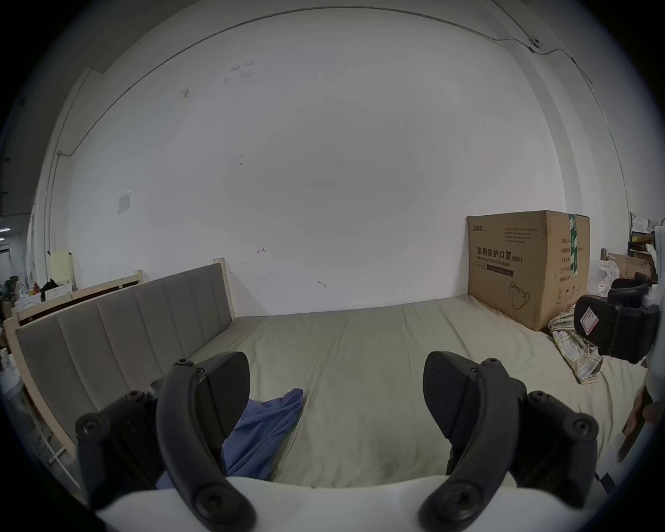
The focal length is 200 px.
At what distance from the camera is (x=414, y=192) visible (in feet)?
3.42

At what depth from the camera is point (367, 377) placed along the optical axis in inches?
21.18

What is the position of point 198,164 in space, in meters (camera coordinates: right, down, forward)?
(-0.890, -0.668, 1.031)

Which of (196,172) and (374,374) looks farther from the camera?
(196,172)

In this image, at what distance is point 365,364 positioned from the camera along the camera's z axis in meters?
0.61

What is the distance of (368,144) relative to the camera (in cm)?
100.5

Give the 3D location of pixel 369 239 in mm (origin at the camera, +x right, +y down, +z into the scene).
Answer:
(203, -144, 1089)

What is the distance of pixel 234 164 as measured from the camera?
1034 millimetres

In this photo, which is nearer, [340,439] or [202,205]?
[340,439]

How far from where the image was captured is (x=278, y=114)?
3.218 ft

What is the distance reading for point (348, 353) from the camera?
0.68 meters

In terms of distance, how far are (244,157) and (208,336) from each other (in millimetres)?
1020

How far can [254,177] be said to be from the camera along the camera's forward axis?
1047mm

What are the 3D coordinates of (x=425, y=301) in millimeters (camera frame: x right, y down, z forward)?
(543, 211, 1086)

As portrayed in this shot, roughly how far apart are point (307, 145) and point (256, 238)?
61.3 centimetres

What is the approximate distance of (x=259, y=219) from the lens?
108.4cm

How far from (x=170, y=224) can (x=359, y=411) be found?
1513mm

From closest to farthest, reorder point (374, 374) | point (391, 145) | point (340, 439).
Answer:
point (340, 439) → point (374, 374) → point (391, 145)

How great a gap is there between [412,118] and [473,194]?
0.61m

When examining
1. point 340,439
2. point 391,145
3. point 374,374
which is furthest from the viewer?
point 391,145

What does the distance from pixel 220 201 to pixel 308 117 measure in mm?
734

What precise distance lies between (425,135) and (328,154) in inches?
24.23

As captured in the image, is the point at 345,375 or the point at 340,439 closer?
the point at 340,439
